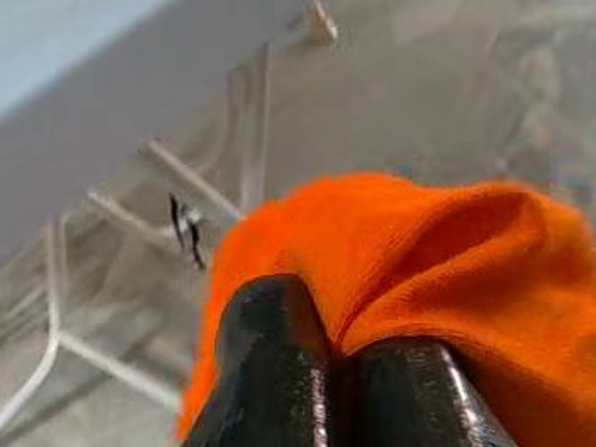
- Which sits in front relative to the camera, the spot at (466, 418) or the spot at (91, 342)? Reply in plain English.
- The spot at (466, 418) is nearer the lens.
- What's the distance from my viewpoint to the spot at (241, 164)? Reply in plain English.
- The spot at (241, 164) sits about 72.3 cm away.
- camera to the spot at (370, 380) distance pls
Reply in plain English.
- About 7.1 cm.
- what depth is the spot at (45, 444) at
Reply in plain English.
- 104.0 cm from the camera.
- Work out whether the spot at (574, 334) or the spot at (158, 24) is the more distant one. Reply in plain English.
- Looks like the spot at (158, 24).
